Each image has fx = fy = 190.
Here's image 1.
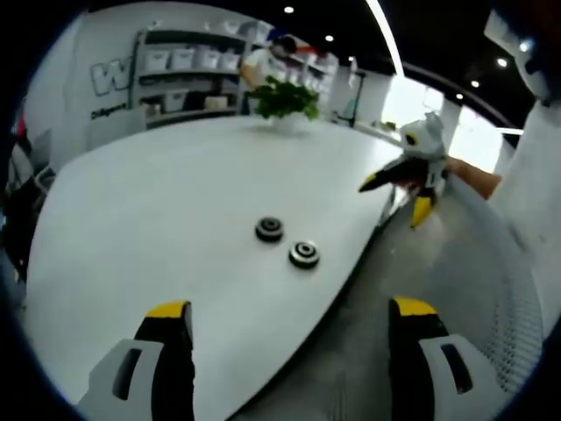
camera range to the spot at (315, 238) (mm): 303
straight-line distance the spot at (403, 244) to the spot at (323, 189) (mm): 236
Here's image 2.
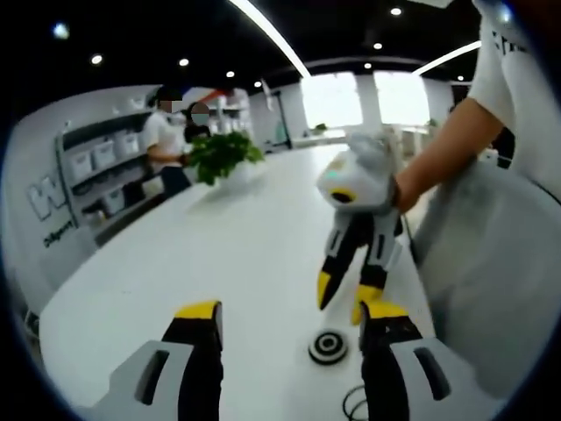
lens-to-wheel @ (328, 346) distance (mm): 158
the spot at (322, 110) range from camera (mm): 4278
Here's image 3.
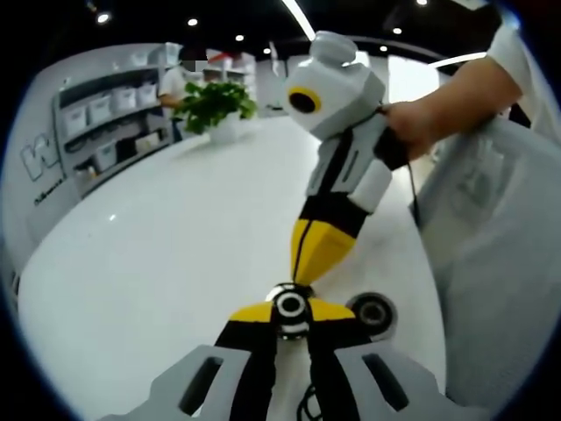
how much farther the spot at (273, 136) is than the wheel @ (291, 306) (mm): 615
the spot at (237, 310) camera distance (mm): 138
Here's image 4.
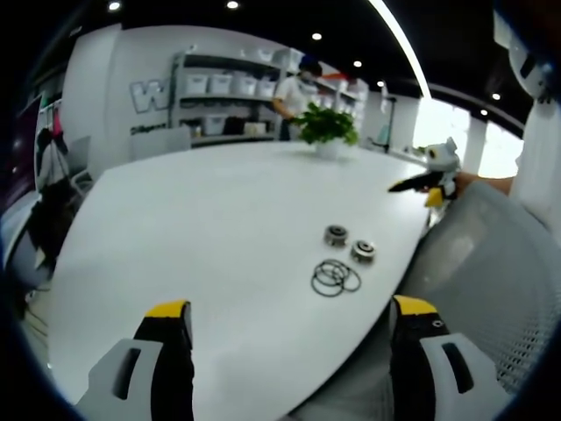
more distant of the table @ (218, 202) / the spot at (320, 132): spot at (320, 132)
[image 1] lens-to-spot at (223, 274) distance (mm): 220
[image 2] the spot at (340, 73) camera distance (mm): 3681
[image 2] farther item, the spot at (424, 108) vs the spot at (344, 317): spot at (424, 108)
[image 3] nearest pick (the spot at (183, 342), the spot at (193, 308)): spot at (183, 342)
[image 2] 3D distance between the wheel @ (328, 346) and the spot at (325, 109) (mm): 5099
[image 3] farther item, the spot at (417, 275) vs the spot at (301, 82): spot at (417, 275)
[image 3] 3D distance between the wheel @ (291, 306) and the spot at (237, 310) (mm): 51
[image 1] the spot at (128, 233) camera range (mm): 229
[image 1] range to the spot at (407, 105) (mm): 3352
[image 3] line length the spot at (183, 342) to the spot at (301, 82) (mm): 222
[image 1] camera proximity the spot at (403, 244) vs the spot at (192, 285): spot at (192, 285)
